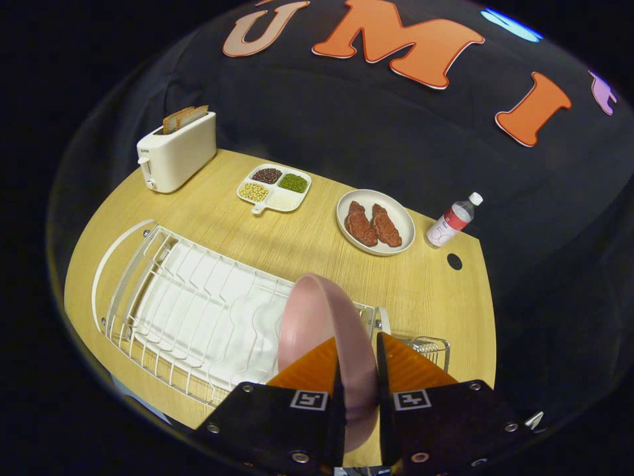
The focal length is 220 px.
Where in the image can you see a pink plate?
(319, 317)

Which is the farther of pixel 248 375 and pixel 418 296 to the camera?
pixel 418 296

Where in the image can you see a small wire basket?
(431, 349)

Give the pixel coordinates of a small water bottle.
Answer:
(454, 220)

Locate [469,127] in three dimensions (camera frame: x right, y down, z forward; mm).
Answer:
(337, -311, 352)

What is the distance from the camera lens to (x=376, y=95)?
390mm

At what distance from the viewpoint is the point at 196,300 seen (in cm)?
30.4

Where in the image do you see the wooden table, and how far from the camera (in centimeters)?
(302,244), 41.8 centimeters

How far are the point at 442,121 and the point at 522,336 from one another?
852mm

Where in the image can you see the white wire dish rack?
(183,304)

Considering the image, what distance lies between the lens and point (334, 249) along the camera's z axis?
425 mm

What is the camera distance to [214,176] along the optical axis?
1.657 ft

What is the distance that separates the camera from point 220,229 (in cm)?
40.5

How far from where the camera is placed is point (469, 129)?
0.35 metres

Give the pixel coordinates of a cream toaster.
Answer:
[176,155]

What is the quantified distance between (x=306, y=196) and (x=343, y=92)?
12.41 inches

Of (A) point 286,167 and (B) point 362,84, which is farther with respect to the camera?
(A) point 286,167

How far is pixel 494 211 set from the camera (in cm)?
48.5

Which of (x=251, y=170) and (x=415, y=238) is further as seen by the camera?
(x=251, y=170)

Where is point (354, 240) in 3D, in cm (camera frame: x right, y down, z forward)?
(7.3, 0.5, 42.1)

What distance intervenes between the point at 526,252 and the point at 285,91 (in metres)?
1.01

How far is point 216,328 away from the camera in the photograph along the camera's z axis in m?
0.28

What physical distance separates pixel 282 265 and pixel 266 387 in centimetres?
31.5
